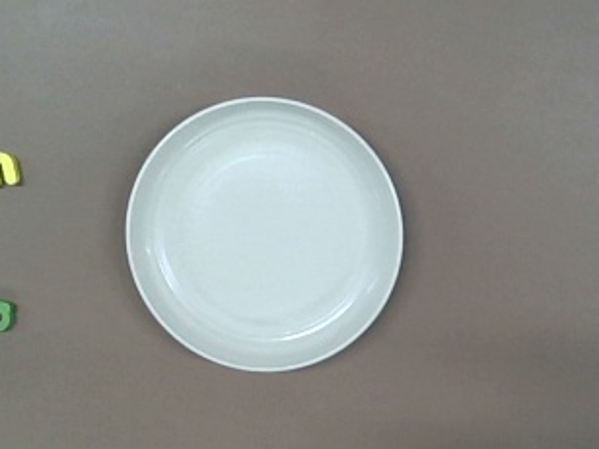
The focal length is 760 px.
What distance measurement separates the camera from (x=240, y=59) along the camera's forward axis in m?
0.553

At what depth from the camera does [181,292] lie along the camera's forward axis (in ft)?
1.859

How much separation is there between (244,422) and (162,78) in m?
0.269

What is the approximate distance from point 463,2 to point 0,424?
47.7cm

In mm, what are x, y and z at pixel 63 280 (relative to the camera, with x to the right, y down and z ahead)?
(-180, 44, 577)

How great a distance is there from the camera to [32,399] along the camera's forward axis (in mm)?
589

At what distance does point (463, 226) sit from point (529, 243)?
52mm

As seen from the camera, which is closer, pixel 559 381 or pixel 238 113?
pixel 238 113

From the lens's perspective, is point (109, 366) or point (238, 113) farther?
point (109, 366)

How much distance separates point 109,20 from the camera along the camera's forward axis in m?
0.552

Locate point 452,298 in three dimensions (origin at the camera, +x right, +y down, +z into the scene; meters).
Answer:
(0.117, 0.057, 0.571)

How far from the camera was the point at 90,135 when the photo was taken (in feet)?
1.844

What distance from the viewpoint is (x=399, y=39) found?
0.549 metres

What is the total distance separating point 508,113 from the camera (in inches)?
21.78

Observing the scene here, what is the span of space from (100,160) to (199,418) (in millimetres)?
213

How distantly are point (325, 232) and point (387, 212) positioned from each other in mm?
49

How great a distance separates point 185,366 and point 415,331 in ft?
0.592

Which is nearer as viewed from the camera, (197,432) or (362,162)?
(362,162)

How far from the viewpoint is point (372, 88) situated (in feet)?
1.815

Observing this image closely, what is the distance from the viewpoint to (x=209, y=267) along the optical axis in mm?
566

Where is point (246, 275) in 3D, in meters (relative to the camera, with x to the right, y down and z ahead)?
(-0.040, 0.039, 0.567)
